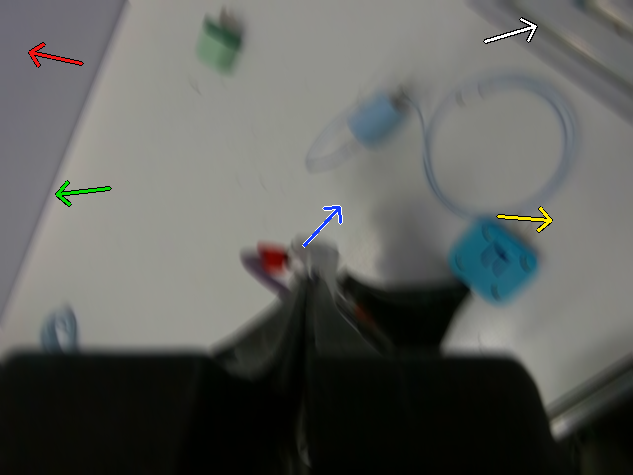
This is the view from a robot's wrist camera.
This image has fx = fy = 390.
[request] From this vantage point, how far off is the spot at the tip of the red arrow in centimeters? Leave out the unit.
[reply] 49.5
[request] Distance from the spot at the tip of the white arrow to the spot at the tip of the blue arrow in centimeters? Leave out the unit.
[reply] 23.8
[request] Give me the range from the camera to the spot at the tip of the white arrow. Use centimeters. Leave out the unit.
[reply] 32.3
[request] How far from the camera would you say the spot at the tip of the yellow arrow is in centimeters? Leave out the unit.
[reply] 33.2
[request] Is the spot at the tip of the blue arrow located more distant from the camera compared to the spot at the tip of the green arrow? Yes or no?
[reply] no
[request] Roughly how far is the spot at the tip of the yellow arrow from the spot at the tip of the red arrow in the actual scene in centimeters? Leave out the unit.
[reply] 63.5
